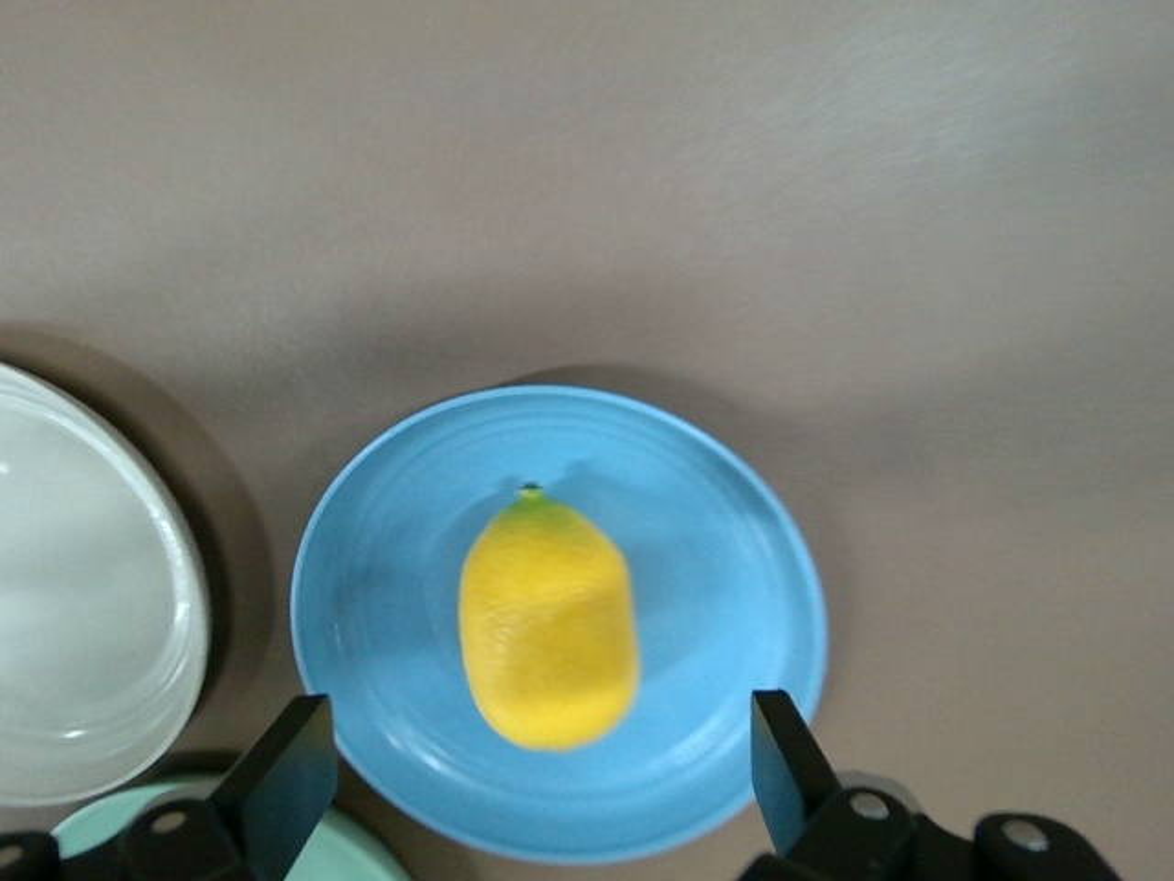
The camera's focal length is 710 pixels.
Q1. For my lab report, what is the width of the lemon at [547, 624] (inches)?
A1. roughly 2.2 in

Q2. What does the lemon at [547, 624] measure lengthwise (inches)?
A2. roughly 3.5 in

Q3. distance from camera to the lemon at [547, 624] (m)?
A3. roughly 0.218 m

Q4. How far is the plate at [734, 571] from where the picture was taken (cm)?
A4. roughly 26.6 cm

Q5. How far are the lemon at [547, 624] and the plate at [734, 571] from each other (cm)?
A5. roughly 8.3 cm

